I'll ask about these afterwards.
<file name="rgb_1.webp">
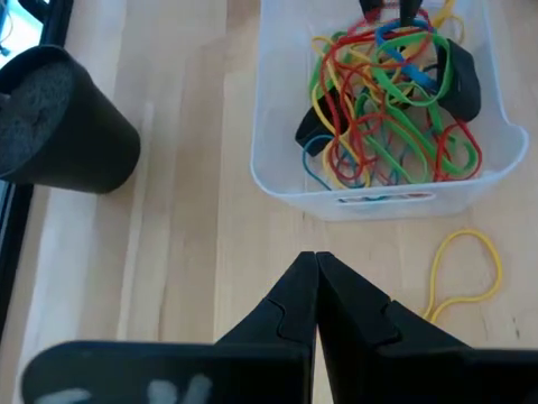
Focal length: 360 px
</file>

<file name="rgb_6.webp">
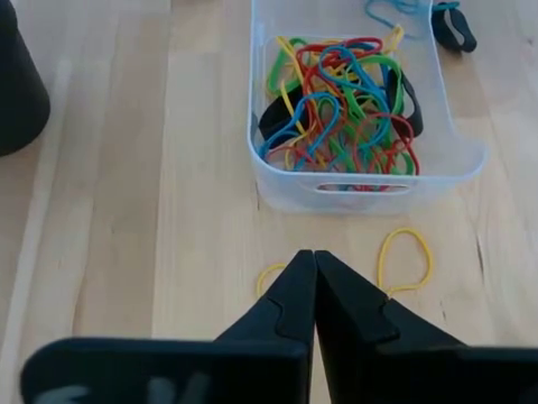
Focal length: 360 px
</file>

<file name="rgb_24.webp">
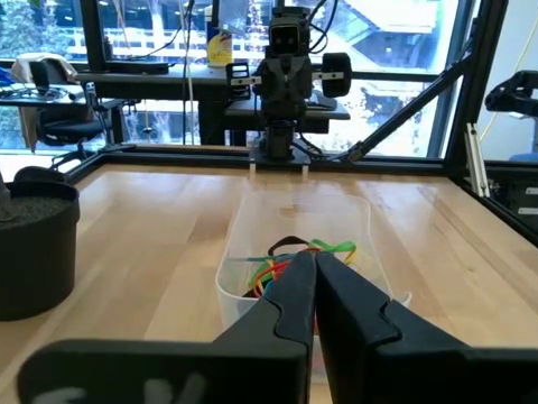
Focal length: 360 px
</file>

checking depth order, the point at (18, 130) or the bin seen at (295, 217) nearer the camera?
The nearer to the camera, of the point at (18, 130) and the bin seen at (295, 217), is the bin seen at (295, 217).
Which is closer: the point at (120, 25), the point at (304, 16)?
Of the point at (120, 25) and the point at (304, 16), the one in front from the camera's view is the point at (304, 16).
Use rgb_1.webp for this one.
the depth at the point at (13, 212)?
The range from the camera to the point at (13, 212) is 0.397 m.
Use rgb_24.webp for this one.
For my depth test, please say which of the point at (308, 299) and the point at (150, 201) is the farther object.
Depth comparison of the point at (308, 299) and the point at (150, 201): the farther is the point at (150, 201).
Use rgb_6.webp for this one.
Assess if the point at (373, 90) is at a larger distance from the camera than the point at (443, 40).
Nope.
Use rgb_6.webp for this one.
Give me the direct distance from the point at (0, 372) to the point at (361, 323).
The estimated distance from the point at (361, 323) to the point at (0, 372) is 0.260 m.
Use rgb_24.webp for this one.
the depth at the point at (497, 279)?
The point at (497, 279) sits 0.410 m from the camera.
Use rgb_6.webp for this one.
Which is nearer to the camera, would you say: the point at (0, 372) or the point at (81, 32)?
Between the point at (81, 32) and the point at (0, 372), the nearer to the camera turns out to be the point at (0, 372).
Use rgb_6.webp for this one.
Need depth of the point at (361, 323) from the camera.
In camera coordinates, the point at (361, 323) has a depth of 0.064 m.
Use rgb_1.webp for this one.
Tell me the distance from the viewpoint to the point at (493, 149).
The distance between the lens and the point at (493, 149) is 0.241 m.
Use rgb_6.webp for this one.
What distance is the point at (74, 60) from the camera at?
From the lens, the point at (74, 60) is about 0.319 m away.
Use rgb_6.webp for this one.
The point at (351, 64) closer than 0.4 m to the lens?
Yep.
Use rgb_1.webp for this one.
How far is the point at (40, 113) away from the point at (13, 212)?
As the crow flies, the point at (40, 113) to the point at (13, 212) is 0.154 m.
